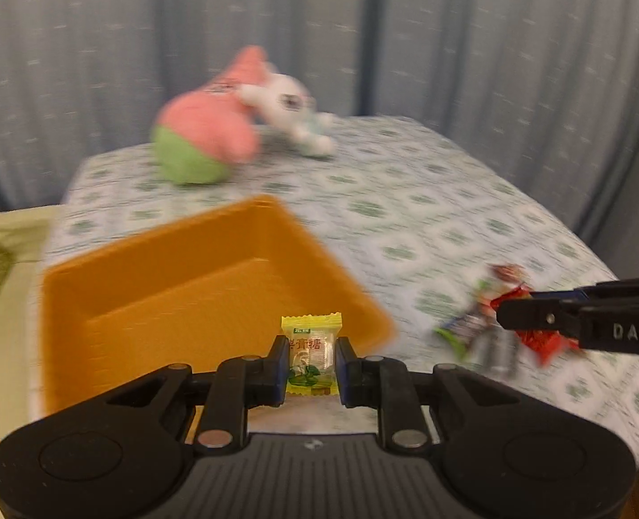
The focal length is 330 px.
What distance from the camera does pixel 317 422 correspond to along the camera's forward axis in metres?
0.248

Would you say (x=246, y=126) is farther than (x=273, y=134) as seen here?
No

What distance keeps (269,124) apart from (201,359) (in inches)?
14.91

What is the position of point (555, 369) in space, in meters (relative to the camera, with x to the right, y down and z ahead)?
(0.261, 0.121, 0.285)

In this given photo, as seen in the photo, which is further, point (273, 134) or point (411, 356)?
point (273, 134)

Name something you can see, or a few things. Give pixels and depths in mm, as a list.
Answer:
- orange tray [179, 288]: 336 mm
- white bunny plush [291, 110]: 487 mm
- yellow candy [311, 353]: 136 mm

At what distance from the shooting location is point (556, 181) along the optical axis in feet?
3.486

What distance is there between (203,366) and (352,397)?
21.6 cm

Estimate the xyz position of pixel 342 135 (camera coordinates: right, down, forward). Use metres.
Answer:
(0.050, -0.261, 0.666)

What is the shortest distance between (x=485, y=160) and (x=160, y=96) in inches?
38.69

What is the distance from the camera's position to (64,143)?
0.711 m

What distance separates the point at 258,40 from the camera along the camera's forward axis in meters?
0.658

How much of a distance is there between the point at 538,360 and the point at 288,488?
355mm

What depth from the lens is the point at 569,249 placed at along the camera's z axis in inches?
17.52

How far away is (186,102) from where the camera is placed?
425 millimetres

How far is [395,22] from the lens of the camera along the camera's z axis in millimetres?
663

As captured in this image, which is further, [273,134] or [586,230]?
[586,230]

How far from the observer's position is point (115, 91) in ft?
2.132
